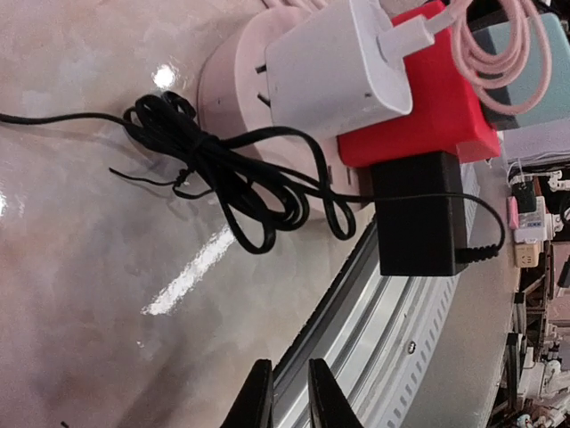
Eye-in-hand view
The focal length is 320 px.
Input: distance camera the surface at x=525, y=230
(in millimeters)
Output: 550 millimetres
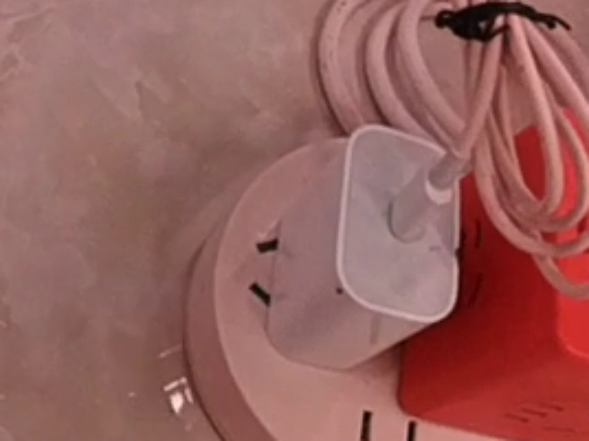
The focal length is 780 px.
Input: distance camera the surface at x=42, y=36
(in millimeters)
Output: 228 millimetres
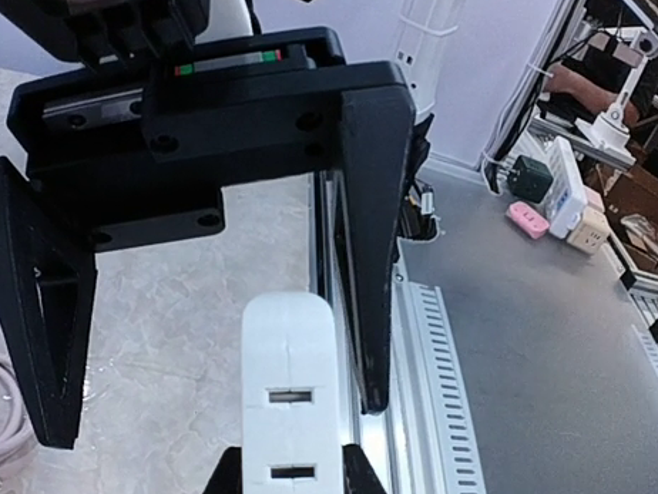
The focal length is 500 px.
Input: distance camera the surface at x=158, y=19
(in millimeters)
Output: 83 millimetres
